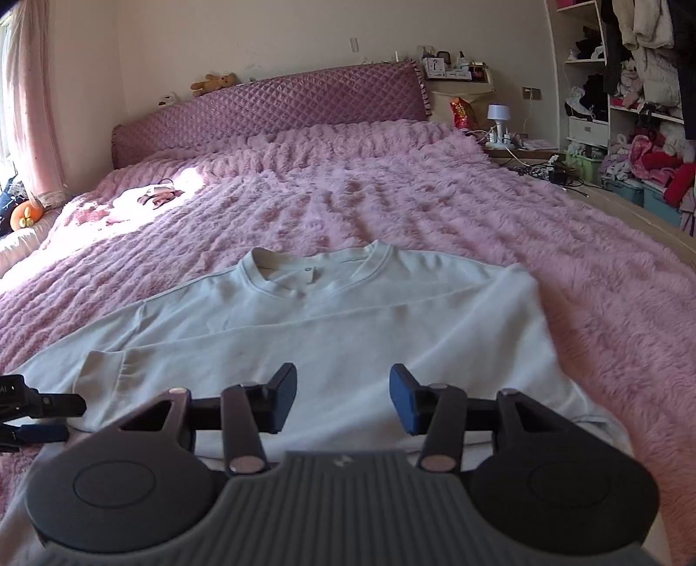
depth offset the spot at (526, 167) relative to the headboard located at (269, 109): -596 mm.
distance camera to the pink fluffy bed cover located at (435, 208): 598 mm.
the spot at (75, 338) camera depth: 334 mm.
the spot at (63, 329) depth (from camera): 360 mm.
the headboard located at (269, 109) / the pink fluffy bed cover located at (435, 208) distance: 1508 mm.
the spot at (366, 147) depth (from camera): 1348 mm.
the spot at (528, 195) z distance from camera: 652 mm.
